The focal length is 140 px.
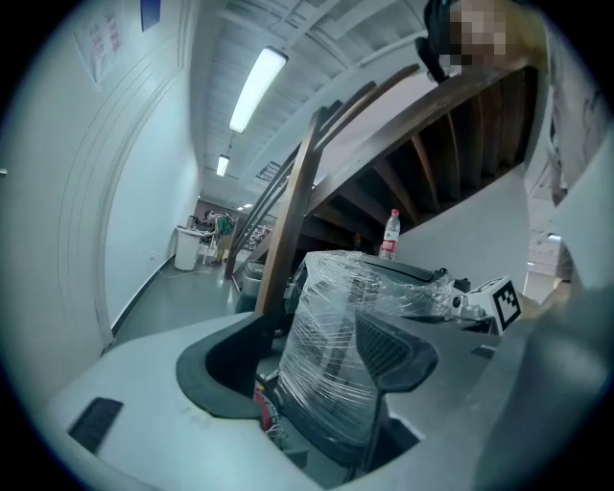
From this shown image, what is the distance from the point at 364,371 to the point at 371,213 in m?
1.117

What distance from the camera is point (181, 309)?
1.233 m

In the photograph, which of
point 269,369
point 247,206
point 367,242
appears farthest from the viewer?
point 247,206

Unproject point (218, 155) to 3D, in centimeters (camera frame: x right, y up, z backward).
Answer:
(-207.7, 201.4, -269.3)

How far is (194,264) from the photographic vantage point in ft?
7.979

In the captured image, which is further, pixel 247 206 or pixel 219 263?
pixel 247 206

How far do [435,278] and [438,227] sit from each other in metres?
1.339

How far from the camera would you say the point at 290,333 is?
26.99 inches

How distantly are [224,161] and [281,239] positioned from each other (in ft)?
8.016

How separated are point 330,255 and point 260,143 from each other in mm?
2522

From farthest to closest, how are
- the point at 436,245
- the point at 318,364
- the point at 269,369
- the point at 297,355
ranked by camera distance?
the point at 436,245 → the point at 269,369 → the point at 297,355 → the point at 318,364

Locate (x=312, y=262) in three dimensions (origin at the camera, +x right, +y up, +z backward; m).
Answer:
(0.016, -0.094, -0.720)

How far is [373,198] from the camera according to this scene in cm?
116.5

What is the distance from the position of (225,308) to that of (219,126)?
2803mm

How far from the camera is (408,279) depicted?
0.417 meters

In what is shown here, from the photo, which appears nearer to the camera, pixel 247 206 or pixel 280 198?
pixel 280 198

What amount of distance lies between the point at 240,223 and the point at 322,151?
205.6 cm

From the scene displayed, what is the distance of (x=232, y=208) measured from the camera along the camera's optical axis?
4.020m

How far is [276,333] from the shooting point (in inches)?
53.41

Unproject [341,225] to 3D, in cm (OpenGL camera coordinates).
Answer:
(29.3, 16.4, -130.3)

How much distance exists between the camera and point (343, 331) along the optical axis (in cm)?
48.5

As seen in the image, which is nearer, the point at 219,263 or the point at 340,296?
the point at 340,296

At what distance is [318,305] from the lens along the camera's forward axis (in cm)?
59.3
